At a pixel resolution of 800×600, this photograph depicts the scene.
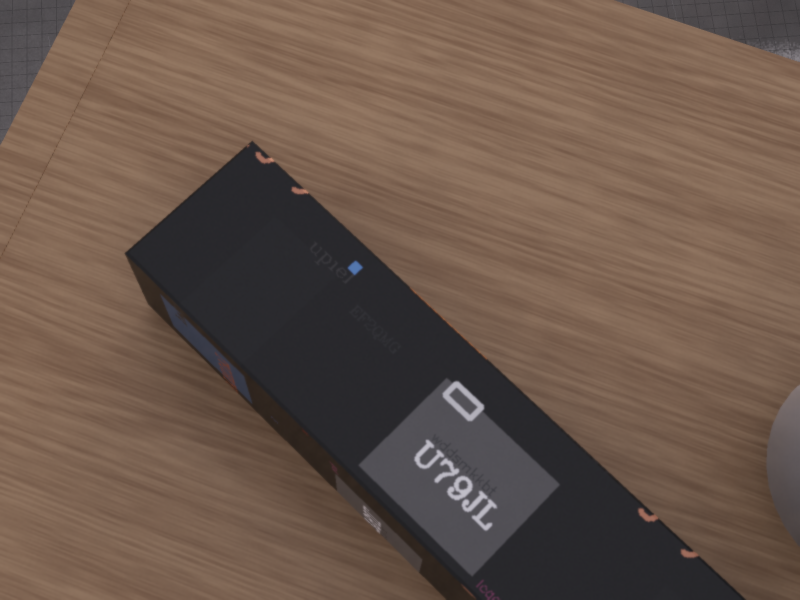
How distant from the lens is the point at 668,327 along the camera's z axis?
0.388 metres

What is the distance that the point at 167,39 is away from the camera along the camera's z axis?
414 mm

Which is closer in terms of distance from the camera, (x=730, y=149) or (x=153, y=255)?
(x=153, y=255)

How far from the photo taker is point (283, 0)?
1.375ft

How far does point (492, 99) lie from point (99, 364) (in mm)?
137

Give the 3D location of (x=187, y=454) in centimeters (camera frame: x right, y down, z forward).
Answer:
(-5.7, 4.1, 37.3)

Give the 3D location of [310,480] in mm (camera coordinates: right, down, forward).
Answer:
(-24, 48, 371)

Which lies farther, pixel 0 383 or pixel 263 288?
pixel 0 383

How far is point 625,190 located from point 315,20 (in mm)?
106

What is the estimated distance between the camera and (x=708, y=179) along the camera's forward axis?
40.3 cm

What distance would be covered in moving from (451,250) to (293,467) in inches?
3.00

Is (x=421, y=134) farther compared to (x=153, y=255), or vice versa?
(x=421, y=134)

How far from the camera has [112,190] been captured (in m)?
0.398

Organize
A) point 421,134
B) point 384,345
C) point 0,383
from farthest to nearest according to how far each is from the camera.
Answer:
1. point 421,134
2. point 0,383
3. point 384,345

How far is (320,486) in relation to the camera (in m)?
0.371

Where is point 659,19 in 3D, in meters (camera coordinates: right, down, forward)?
(0.078, -0.085, 0.420)

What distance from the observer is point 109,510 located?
368mm

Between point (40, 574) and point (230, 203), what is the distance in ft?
0.357

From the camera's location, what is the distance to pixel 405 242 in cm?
39.4

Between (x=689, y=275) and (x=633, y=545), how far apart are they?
0.318 ft

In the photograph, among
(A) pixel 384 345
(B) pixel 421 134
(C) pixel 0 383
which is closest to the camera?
(A) pixel 384 345

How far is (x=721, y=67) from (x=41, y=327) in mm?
212

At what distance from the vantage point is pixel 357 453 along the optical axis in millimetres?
332
